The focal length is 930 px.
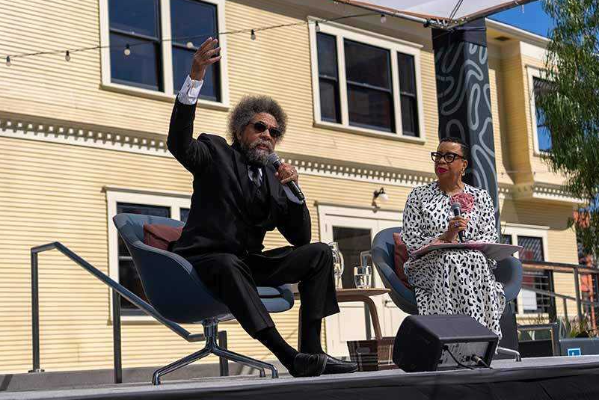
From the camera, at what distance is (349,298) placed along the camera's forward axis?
576cm

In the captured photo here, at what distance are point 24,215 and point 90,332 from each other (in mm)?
1413

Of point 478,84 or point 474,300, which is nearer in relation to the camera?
point 474,300

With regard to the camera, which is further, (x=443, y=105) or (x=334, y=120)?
(x=334, y=120)

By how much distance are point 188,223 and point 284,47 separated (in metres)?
8.69

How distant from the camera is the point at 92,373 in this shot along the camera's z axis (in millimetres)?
7280

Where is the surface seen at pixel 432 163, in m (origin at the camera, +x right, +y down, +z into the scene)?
(1.99, -0.55, 13.88)

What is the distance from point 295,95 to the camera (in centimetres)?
1253

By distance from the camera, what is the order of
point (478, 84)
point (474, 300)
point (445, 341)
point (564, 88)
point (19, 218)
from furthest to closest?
1. point (564, 88)
2. point (19, 218)
3. point (478, 84)
4. point (474, 300)
5. point (445, 341)

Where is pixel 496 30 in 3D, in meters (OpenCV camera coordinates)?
(3.21, -2.77, 15.18)

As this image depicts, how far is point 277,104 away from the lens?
14.5 feet

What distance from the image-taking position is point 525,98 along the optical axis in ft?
51.0

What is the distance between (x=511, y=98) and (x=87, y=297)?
8.63m

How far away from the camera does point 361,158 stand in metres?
13.1

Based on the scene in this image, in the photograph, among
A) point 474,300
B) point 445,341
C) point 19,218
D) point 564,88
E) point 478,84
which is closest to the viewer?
point 445,341

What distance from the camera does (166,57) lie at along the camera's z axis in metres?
11.2

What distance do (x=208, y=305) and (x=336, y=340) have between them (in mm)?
8215

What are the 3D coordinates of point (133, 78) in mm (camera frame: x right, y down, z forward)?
(-1949, -1422, 10970)

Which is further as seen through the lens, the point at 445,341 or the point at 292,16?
the point at 292,16

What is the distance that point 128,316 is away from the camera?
10265mm

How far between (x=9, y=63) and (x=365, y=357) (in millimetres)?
6753

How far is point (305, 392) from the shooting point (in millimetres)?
2700

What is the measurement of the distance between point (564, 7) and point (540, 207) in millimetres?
4453
